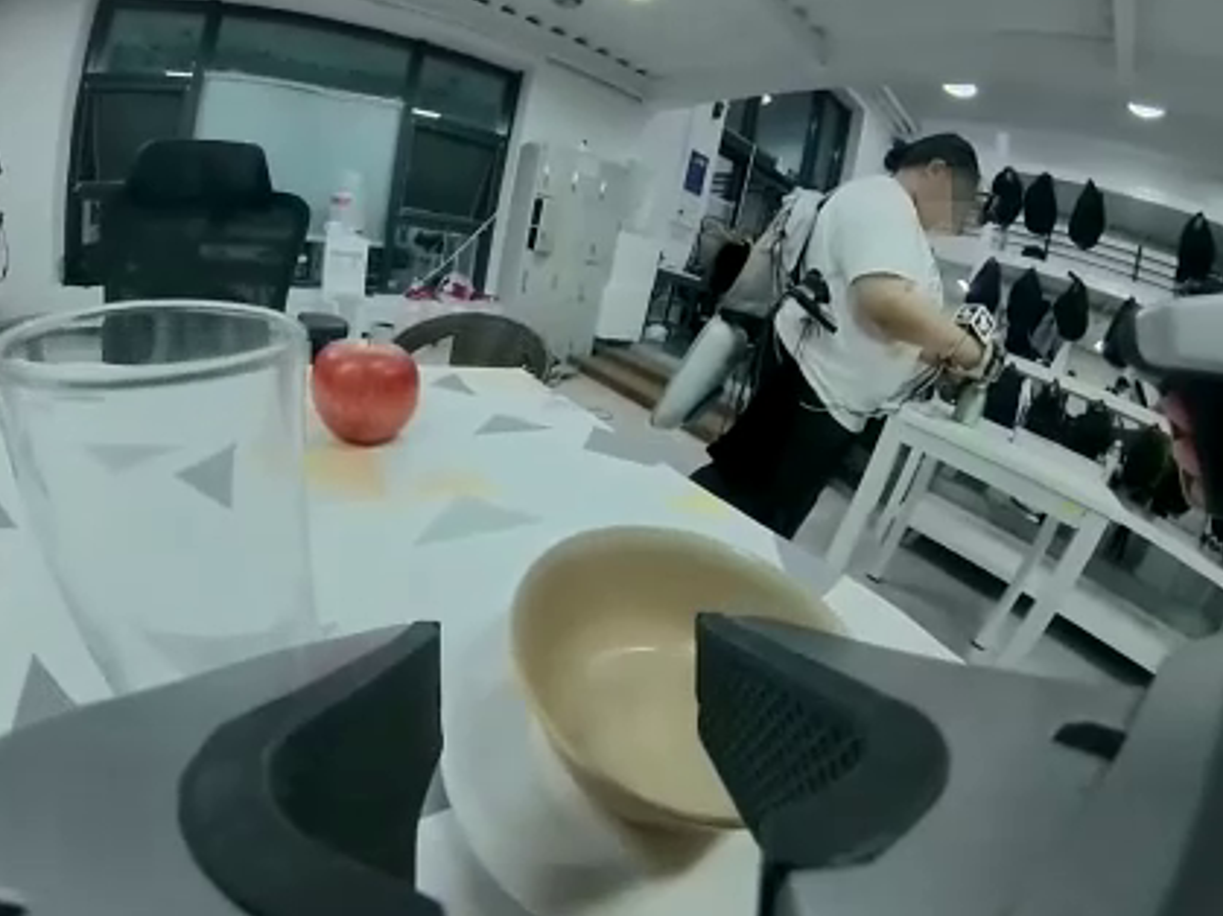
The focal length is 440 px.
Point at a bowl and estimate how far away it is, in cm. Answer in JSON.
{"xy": [646, 759], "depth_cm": 12.8}
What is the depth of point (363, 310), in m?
3.15
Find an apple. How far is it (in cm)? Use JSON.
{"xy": [360, 380], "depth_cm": 28.1}
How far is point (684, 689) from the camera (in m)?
0.16
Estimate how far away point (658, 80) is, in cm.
369.6
